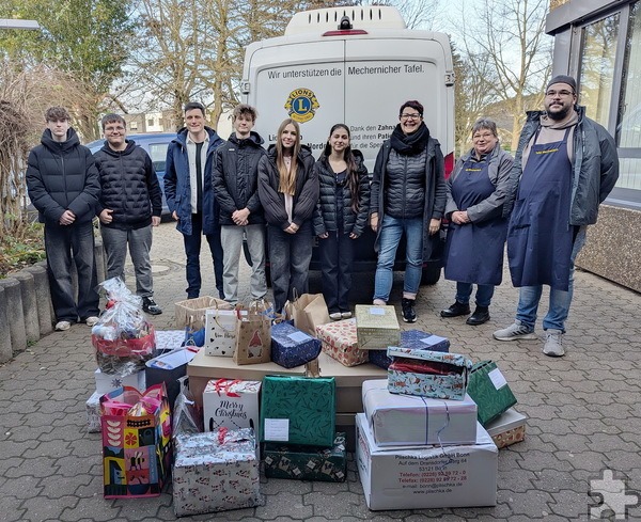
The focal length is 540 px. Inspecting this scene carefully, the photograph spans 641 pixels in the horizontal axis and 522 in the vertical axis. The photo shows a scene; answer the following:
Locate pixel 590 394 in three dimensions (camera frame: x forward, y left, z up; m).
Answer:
(3.67, -1.82, -0.90)

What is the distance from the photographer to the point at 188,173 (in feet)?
16.7

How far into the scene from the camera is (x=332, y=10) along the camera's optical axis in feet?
18.2

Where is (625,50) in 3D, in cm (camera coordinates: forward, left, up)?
(678, -380, 262)

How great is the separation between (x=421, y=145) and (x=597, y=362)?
2226 millimetres

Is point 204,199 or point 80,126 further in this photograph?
point 80,126

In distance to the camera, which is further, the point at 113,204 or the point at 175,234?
the point at 175,234

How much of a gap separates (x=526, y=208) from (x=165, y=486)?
3217 mm

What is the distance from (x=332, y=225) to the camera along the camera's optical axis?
4.88 m

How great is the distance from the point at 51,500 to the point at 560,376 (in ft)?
10.9

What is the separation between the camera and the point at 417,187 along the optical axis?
473cm

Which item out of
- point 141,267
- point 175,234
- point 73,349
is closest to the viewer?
point 73,349

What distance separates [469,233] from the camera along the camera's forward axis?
4766mm

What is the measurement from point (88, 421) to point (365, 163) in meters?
3.19

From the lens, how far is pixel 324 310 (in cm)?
345

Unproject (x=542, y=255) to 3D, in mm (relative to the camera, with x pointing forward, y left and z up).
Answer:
(4230, -1724, 42)

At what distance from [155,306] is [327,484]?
325 cm

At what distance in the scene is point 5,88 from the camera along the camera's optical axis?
6047 mm

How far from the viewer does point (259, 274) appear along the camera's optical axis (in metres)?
4.98

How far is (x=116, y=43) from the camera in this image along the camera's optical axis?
73.2ft

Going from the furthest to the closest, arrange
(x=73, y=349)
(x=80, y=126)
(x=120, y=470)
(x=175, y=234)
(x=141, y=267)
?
(x=80, y=126)
(x=175, y=234)
(x=141, y=267)
(x=73, y=349)
(x=120, y=470)

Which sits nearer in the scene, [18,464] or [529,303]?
[18,464]

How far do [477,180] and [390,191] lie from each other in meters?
0.74
